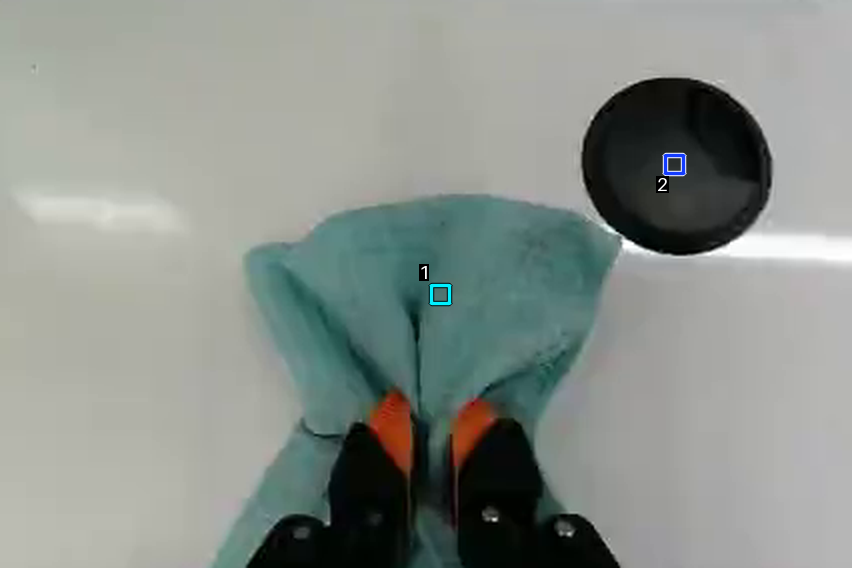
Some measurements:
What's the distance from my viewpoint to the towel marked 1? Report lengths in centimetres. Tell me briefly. Around 17.8 cm.
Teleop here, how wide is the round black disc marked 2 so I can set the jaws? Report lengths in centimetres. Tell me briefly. Somewhere near 9.1 cm.
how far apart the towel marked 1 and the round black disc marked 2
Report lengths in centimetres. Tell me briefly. Around 14.1 cm, point to point.
